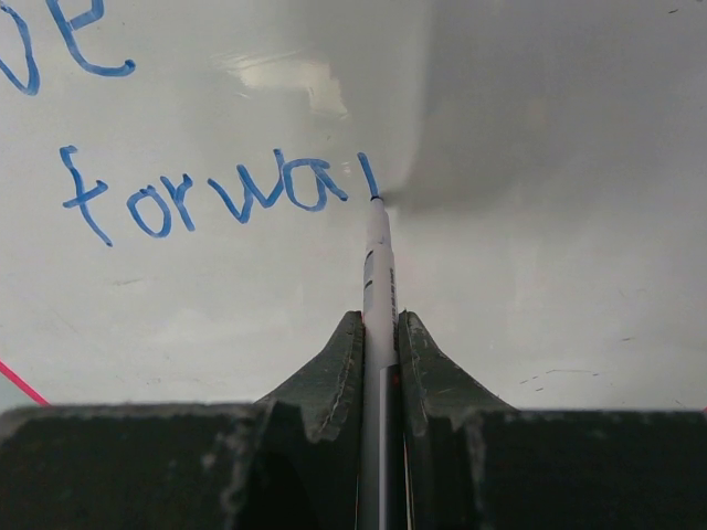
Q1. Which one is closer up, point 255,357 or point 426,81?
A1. point 426,81

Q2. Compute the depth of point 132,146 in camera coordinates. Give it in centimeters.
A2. 17.3

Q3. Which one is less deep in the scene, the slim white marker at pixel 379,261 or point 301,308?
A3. slim white marker at pixel 379,261

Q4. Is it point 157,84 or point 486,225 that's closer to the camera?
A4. point 157,84

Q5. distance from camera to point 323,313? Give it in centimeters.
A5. 23.2

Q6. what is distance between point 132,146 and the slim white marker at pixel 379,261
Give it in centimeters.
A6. 9.9

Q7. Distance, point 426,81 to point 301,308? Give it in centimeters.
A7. 12.5

